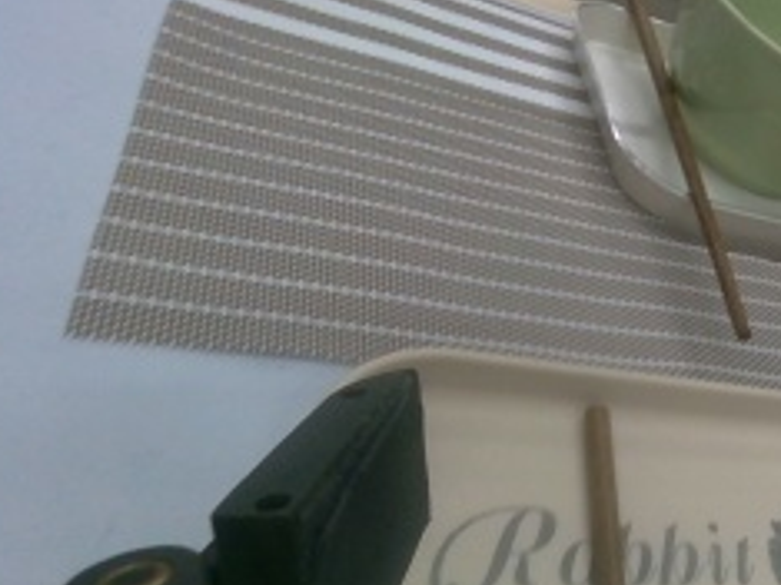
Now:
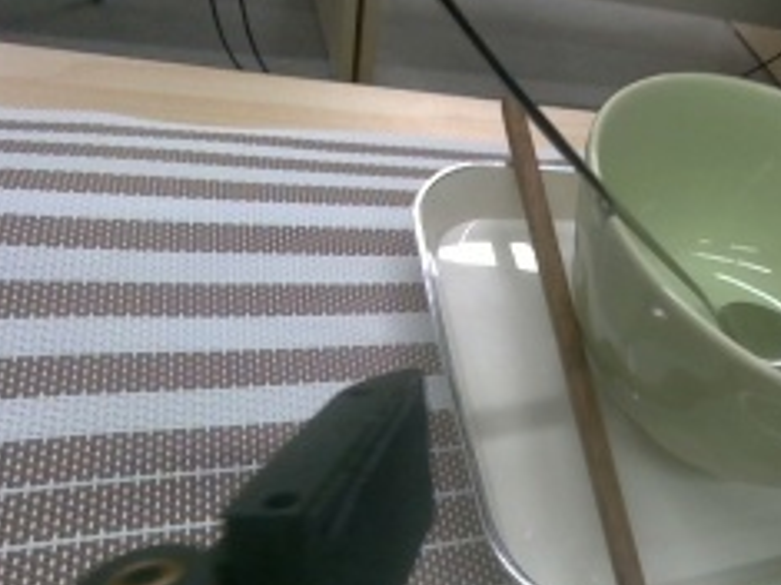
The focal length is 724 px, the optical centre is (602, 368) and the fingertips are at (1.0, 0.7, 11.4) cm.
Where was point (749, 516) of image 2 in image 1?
[772, 215]
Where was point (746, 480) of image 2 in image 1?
[775, 190]
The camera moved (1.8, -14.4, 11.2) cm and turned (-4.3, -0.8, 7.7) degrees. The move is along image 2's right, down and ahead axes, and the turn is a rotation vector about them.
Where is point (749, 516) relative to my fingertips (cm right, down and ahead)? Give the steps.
Match in image 1: (772, 215)
Lens distortion: small
Corrected for the turn = (772, 215) rotated by (4.3, 0.8, -7.7) degrees = (760, 134)
Disparity in y = 134 − 516 = -382 px
Pixels from centre = 134 − 368 = -234 px
Depth = (focal length × move down − pixels from centre × move ahead) / disparity = (724 × (-14.4) − (-234) × 11.2) / (-382) = (-10425.6 − (-2620.8)) / (-382) = -7804.8 / (-382) = 20.4 cm
Right of the camera = (x − centre x) × depth / focal length = (749 − 602) × 20.4 / 724 = 4.1 cm
Down from the camera = (y − centre y) × depth / focal length = (516 − 368) × 20.4 / 724 = 4.2 cm
Offset = (right, down, depth) − fingertips = (4.1, 4.2, 20.4) − (1.0, 0.7, 11.4) = (3.1, 3.5, 9.0) cm
Between the fingers? no
